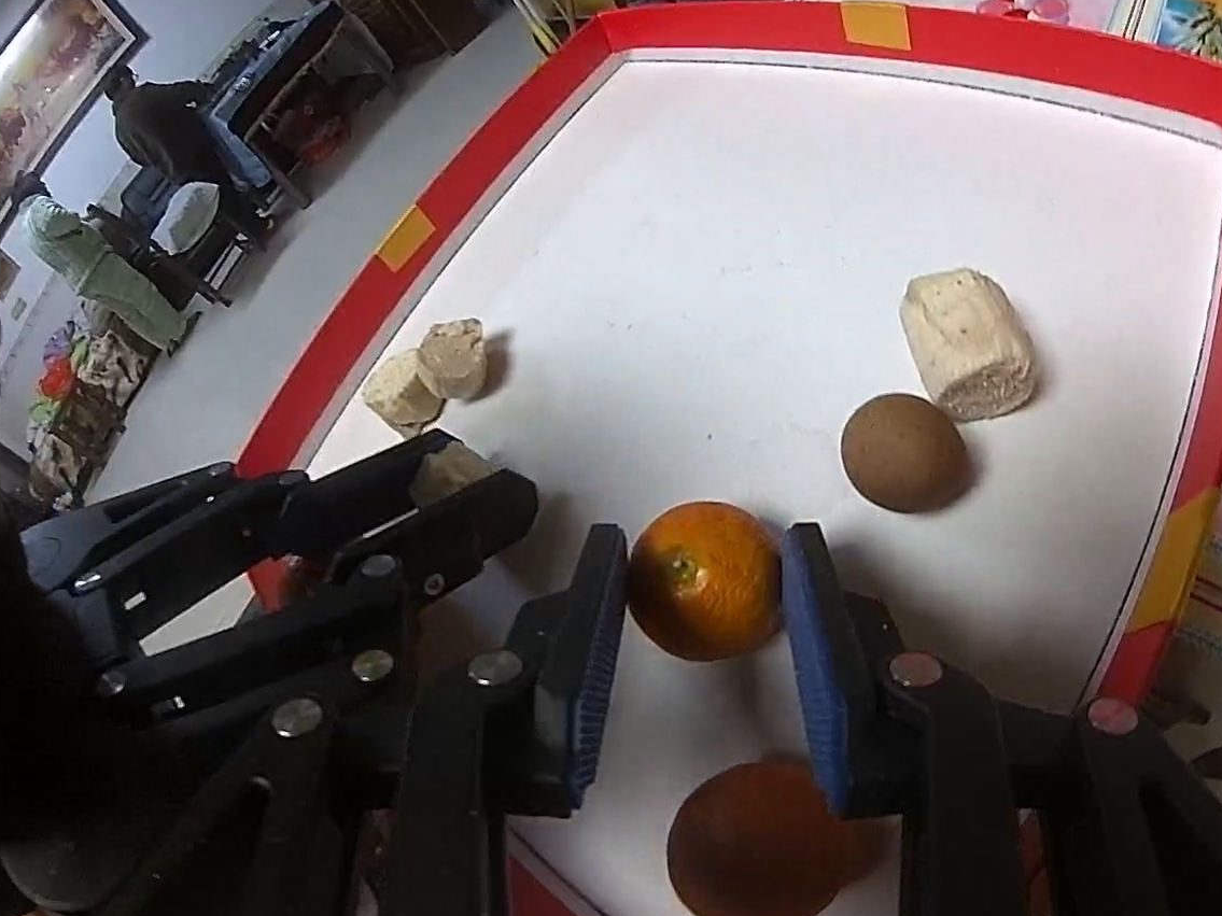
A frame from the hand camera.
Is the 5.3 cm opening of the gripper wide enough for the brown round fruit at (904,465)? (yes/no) Yes.
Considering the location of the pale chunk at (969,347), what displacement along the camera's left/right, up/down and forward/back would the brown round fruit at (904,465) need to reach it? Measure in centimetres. Right by 1.3 cm / up by 2.2 cm / forward by 0.1 cm.
